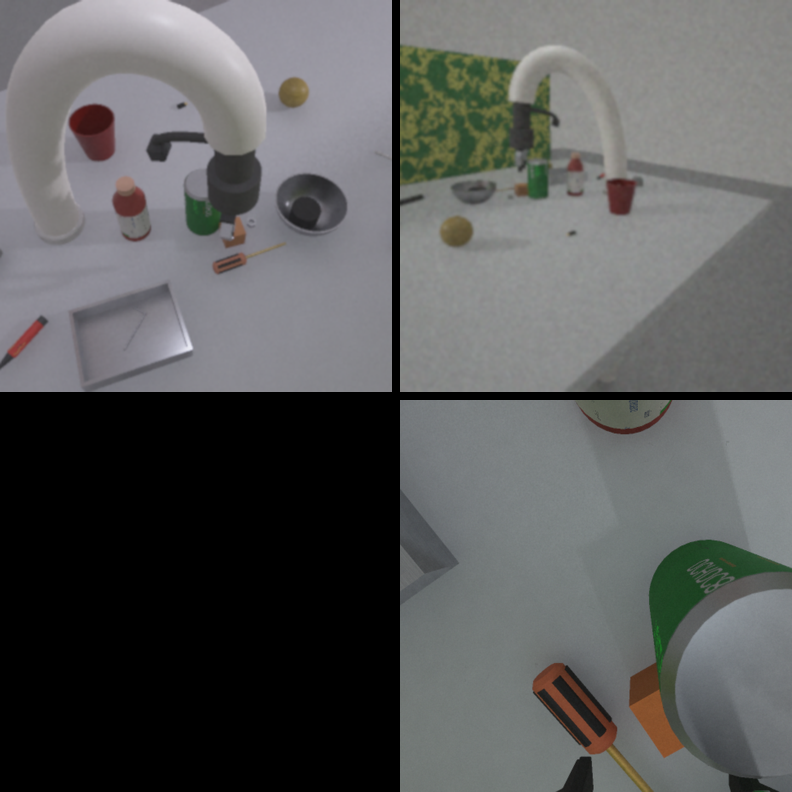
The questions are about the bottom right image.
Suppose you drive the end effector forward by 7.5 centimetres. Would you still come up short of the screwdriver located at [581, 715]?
No.
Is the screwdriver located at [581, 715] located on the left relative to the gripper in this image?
Yes.
